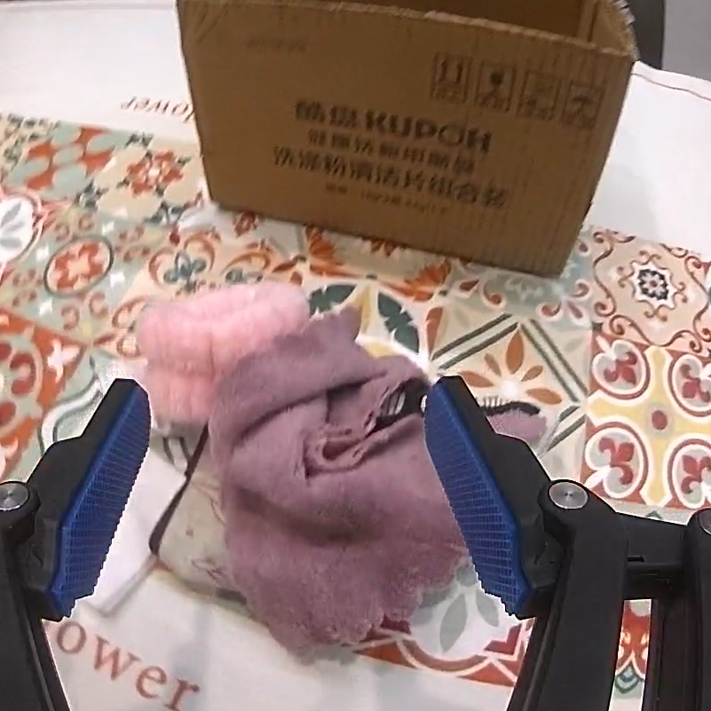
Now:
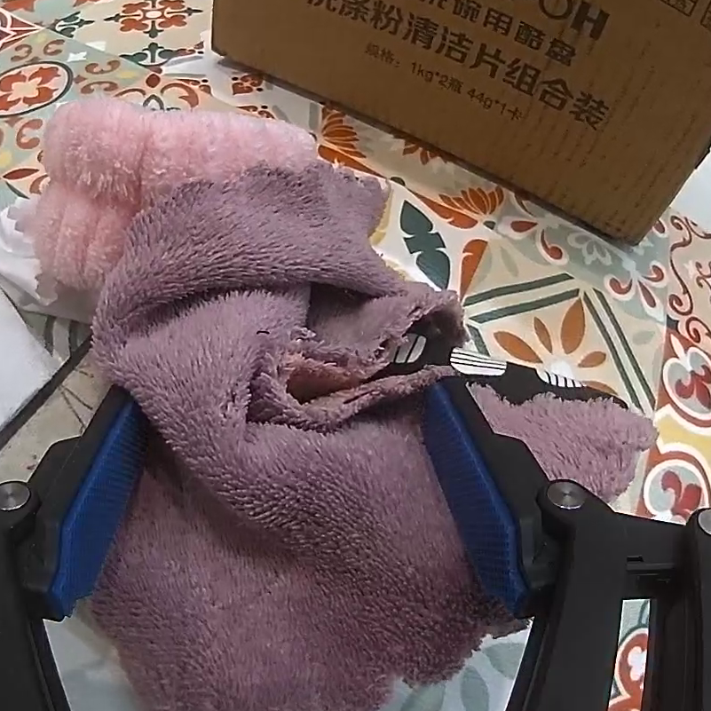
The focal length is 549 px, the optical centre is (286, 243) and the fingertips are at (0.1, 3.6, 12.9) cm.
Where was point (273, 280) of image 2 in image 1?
[304, 396]
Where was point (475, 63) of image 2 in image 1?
[405, 184]
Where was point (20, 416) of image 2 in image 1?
[172, 504]
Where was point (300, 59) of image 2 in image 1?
[279, 199]
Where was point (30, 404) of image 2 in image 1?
[177, 496]
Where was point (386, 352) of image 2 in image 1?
[372, 419]
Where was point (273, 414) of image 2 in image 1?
[318, 470]
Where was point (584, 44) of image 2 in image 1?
[479, 157]
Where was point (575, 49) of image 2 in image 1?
[473, 161]
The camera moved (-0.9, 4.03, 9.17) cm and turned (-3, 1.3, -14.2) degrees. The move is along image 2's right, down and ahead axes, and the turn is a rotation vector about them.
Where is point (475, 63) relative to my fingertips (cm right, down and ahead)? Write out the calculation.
In image 1: (405, 184)
Lens distortion: too large to triangulate
Estimated depth ≈ 20.1 cm
Right of the camera ≈ 7.5 cm
Down from the camera ≈ -7.2 cm
Offset = (right, down, depth) - fingertips = (7.5, -7.2, 20.1) - (0.1, 3.6, 12.9) = (7.4, -10.8, 7.2) cm
Between the fingers? no
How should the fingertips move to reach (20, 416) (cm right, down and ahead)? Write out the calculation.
In image 1: (172, 504)
Lens distortion: significant, but it mostly cancels in the depth
Without the rotation = (172, 504) rotated by (3, -1.3, 14.2) degrees = (105, 435)
Shift in x = 105 - 20 = 85 px
Pixels from centre = 105 - 286 = -181 px
Depth = (focal length · move right - pixels from centre · move ahead) / shift = (549 · (-0.9) - (-181) · 9.17) / 85 = (-494.1 - (-1659.77)) / 85 = 1165.67 / 85 = 13.7 cm
Right of the camera ≈ -7.5 cm
Down from the camera ≈ 5.0 cm
Offset = (right, down, depth) - fingertips = (-7.5, 5.0, 13.7) - (0.1, 3.6, 12.9) = (-7.6, 1.4, 0.8) cm
Between the fingers? no
